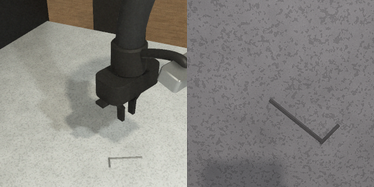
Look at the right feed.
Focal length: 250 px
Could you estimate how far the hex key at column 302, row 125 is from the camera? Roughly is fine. 23 cm
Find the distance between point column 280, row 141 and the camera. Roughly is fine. 24 cm
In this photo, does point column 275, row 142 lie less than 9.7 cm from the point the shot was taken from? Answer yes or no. no
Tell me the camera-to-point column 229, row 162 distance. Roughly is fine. 25 cm
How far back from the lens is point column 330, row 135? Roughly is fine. 23 cm
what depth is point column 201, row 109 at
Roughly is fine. 23 cm
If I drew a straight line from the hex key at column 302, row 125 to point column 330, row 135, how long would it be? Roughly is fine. 3 cm
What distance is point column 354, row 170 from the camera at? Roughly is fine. 25 cm
